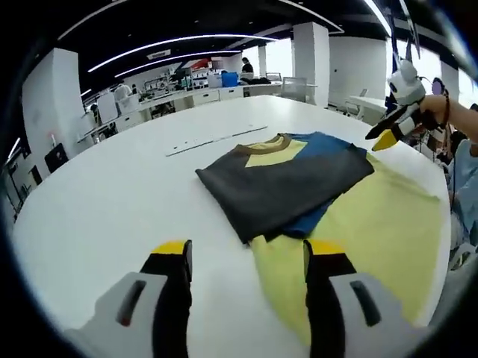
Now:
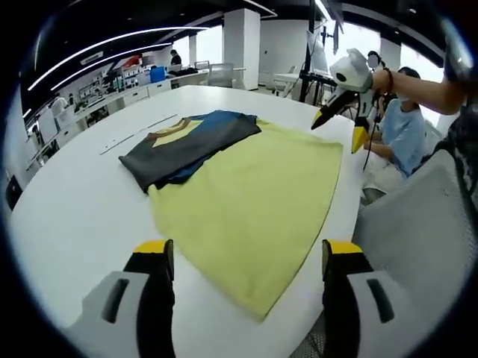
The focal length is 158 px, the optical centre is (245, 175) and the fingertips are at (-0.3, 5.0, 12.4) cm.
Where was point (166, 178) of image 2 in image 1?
[281, 228]
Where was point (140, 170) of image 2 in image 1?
[231, 200]
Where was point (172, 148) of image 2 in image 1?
[278, 176]
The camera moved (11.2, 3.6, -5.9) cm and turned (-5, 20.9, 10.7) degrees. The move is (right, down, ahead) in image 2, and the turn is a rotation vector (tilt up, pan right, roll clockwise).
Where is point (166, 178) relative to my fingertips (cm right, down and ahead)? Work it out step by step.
Match in image 1: (281, 228)
Lens distortion: too large to triangulate
Depth ≈ 23.0 cm
Right of the camera ≈ -12.6 cm
Down from the camera ≈ 0.5 cm
From the fingertips = (right, down, depth) − fingertips = (-12.6, 0.5, 23.0) − (-0.3, 5.0, 12.4) = (-12.3, -4.5, 10.6) cm
Between the fingers? no
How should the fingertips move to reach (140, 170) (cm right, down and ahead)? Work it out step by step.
Match in image 1: (231, 200)
Lens distortion: too large to triangulate
Depth ≈ 23.9 cm
Right of the camera ≈ -19.0 cm
Down from the camera ≈ -0.9 cm
From the fingertips = (right, down, depth) − fingertips = (-19.0, -0.9, 23.9) − (-0.3, 5.0, 12.4) = (-18.7, -5.9, 11.5) cm
Between the fingers? no
